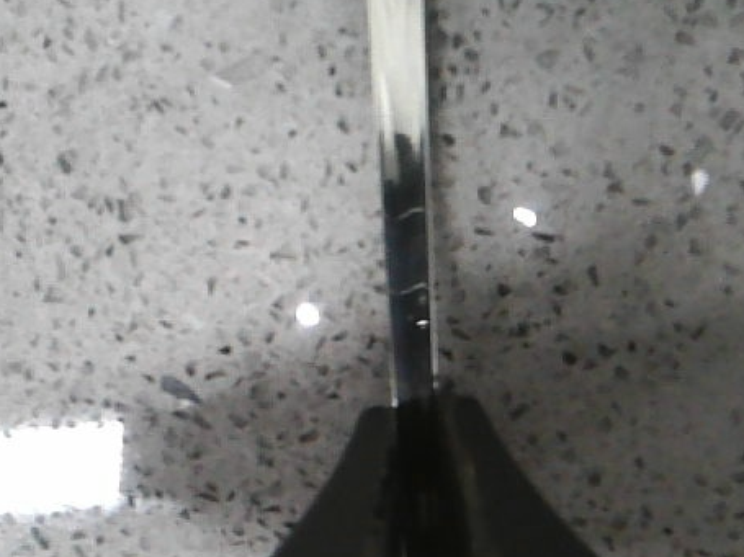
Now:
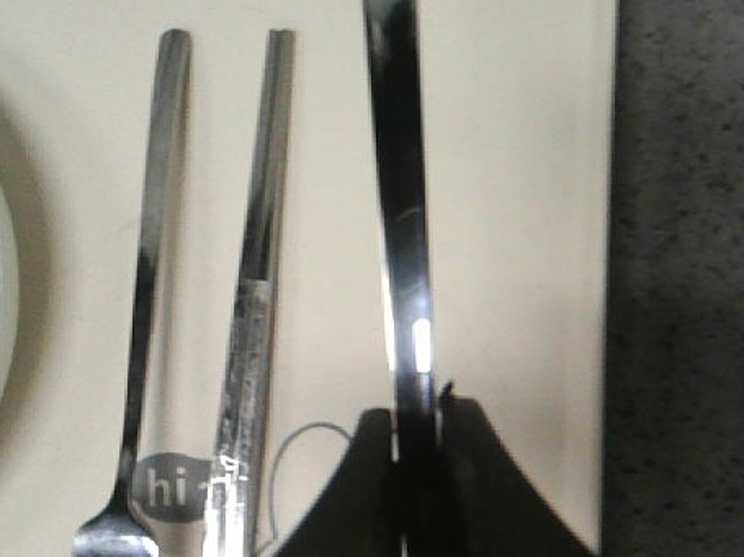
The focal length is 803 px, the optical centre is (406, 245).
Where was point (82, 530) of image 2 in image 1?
out of view
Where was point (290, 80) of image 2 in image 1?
out of view
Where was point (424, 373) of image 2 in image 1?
moved
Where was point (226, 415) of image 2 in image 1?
out of view
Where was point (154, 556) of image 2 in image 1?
out of view
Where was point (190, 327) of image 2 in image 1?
out of view
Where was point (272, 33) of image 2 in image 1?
out of view
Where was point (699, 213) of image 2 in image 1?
out of view
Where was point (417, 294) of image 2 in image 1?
moved
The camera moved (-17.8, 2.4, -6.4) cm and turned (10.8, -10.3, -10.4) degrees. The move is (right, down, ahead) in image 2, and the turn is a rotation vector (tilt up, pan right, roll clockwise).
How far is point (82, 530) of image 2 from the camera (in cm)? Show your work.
In image 1: out of view, so can't triangulate
Depth by eye ≈ 21.9 cm
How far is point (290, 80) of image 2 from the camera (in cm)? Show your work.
In image 1: out of view, so can't triangulate
Depth by eye ≈ 23.9 cm
